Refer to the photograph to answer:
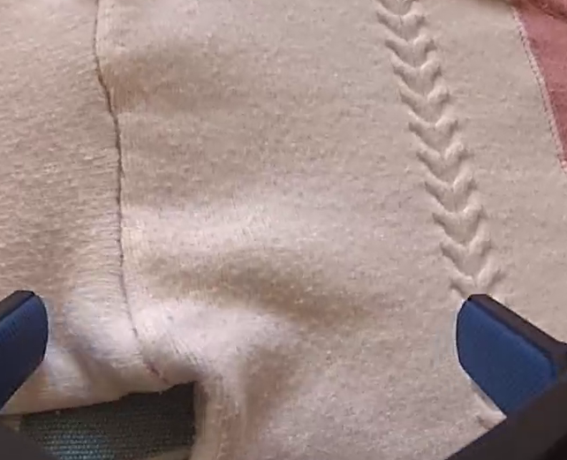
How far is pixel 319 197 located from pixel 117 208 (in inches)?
2.34

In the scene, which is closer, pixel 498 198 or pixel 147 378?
pixel 147 378

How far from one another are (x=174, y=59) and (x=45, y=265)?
0.071 m

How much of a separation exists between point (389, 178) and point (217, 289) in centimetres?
6.9

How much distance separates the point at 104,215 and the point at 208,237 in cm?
2.8

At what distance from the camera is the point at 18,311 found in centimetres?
12.8

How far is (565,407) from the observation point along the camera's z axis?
7.9cm

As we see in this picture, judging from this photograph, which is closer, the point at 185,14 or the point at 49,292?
the point at 49,292

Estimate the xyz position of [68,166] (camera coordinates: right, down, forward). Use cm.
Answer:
(-5.7, -1.6, 16.7)

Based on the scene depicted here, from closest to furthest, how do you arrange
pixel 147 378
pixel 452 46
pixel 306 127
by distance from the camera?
pixel 147 378 < pixel 306 127 < pixel 452 46

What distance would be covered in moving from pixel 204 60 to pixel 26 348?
101mm

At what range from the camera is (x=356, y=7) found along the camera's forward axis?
0.735 ft

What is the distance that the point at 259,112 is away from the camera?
0.194 meters

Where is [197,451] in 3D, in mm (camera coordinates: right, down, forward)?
(-20, 54, 153)

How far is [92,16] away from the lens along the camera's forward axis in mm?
180

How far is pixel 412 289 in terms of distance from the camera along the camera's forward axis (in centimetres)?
19.2

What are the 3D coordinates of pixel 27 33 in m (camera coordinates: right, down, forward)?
(-0.075, -0.056, 0.175)

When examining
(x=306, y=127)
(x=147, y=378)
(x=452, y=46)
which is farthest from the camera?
(x=452, y=46)

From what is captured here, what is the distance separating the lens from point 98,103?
174mm

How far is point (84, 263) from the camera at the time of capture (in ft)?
0.522

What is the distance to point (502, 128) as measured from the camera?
0.227m

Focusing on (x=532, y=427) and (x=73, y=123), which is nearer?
(x=532, y=427)

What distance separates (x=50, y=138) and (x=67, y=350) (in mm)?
57
